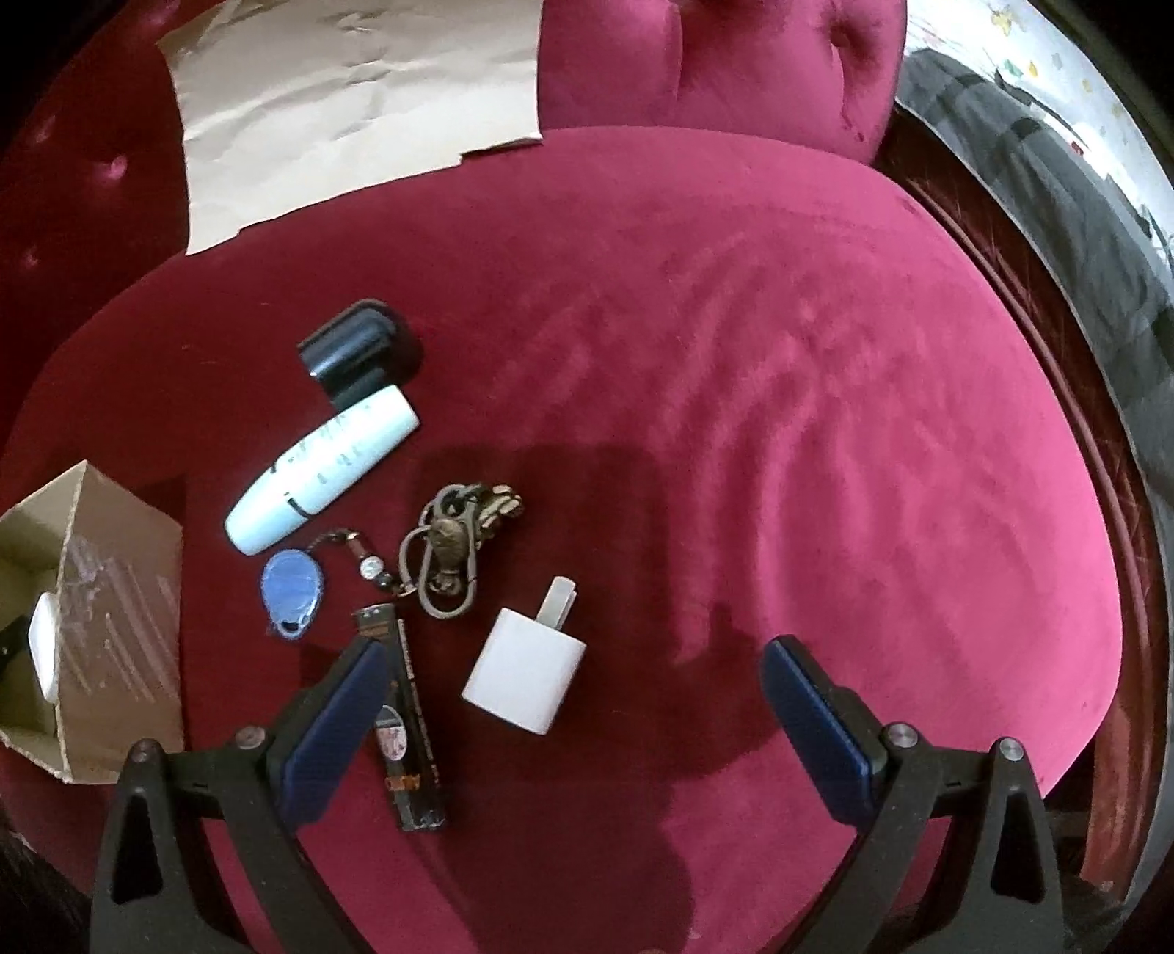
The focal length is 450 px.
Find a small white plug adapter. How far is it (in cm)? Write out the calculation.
Position in the image: (525, 672)
Edges: (491, 629), (577, 669)
Apparent span = √((577 − 491)² + (669 − 629)²) = 95 px
Actual span ≈ 2.6 cm
Distance = focal length × actual span ÷ apparent span = 450 × 2.6 ÷ 95 = 12.3 cm
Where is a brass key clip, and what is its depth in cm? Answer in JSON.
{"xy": [452, 551], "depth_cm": 14.3}
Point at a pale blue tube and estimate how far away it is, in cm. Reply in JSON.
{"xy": [323, 467], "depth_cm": 14.3}
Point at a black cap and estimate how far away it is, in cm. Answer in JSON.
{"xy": [356, 349], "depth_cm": 14.6}
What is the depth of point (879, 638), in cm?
14.7
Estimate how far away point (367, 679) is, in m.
0.094
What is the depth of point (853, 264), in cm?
21.7
